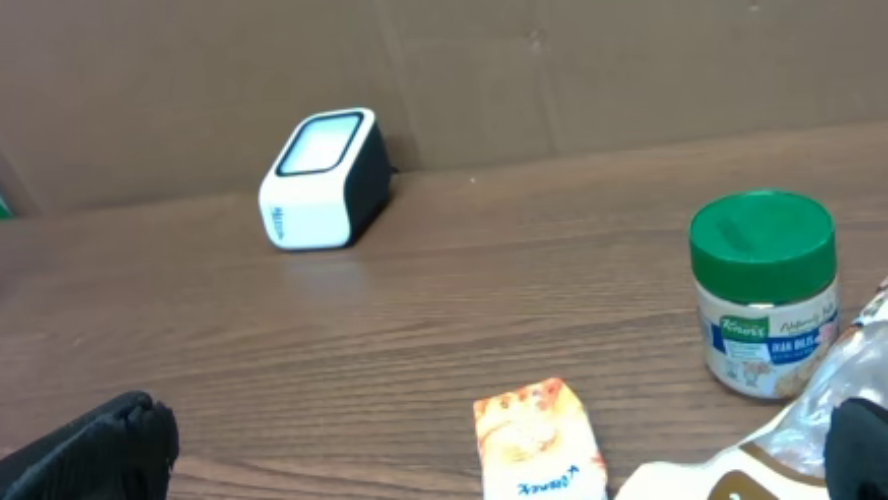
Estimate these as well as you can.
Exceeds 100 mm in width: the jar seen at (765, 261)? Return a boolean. False
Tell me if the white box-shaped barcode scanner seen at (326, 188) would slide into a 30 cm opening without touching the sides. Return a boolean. True
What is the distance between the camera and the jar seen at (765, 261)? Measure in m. 0.289 m from the camera.
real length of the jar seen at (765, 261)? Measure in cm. 9.9 cm or so.
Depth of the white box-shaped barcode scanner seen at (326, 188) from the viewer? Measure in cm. It's about 56.7 cm away.
